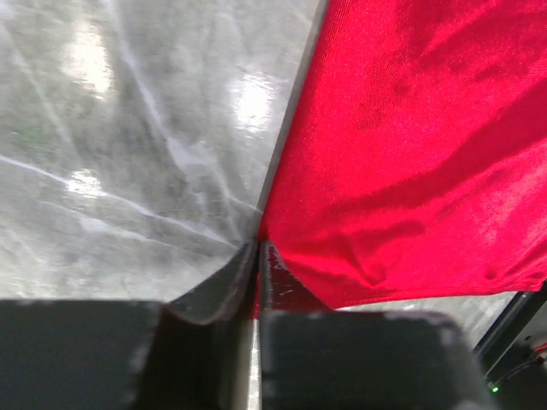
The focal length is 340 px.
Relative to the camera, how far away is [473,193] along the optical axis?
0.181 meters

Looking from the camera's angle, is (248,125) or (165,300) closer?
(248,125)

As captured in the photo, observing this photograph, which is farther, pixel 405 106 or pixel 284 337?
pixel 405 106

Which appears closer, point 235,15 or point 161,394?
point 161,394

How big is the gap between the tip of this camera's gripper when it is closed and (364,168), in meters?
0.059

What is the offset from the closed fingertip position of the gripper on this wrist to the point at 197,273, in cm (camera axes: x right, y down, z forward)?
(-2.8, 1.2, 0.2)

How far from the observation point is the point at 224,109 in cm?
12.0

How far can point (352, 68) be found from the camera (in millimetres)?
126

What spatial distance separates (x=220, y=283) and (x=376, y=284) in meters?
0.122

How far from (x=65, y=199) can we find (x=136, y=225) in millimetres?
26

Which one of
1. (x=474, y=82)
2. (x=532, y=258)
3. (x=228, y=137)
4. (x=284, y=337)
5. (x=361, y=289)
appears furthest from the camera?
(x=532, y=258)

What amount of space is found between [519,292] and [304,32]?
25.8cm

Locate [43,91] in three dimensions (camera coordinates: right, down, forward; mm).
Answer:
(-70, -35, 101)

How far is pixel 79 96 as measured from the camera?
104mm

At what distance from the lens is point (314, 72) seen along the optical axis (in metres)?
0.123

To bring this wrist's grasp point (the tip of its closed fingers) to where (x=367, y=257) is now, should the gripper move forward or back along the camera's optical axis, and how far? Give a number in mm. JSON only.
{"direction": "forward", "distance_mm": 27}

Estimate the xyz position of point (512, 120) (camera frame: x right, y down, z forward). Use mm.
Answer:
(119, -43, 164)

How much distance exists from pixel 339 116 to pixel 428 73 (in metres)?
0.043

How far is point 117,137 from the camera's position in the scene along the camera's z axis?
11.3 cm

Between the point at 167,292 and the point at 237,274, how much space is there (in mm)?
65

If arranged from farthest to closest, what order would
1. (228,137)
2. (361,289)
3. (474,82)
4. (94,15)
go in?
(361,289) → (474,82) → (228,137) → (94,15)

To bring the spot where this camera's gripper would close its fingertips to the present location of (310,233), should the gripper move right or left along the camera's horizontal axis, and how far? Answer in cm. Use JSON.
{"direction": "right", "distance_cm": 2.4}

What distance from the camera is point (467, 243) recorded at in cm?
20.0

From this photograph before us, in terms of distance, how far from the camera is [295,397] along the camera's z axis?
0.094 feet

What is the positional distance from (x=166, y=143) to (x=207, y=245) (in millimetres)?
48

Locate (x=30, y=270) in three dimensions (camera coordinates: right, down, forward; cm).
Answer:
(-9.2, 2.4, 12.6)

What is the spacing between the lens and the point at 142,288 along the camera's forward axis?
145 millimetres
